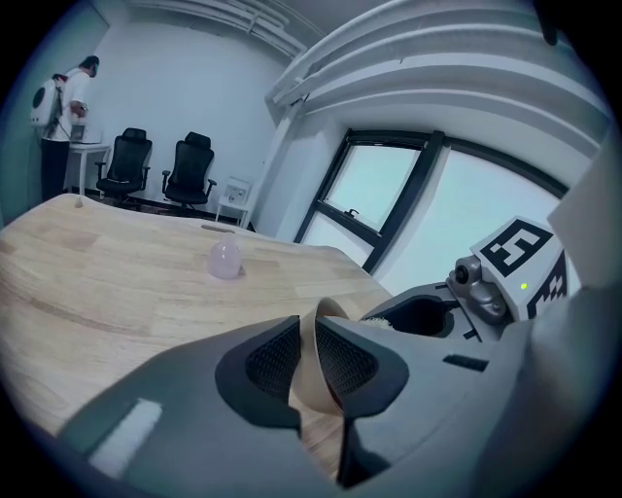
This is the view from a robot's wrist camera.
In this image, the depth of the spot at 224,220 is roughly two hundred fifteen centimetres.
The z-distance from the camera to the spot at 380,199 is one hundred eight centimetres.
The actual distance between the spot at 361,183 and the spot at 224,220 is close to two hundred six centimetres.
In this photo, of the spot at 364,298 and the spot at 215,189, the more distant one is the spot at 215,189.
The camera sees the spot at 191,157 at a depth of one hundred forty centimetres.
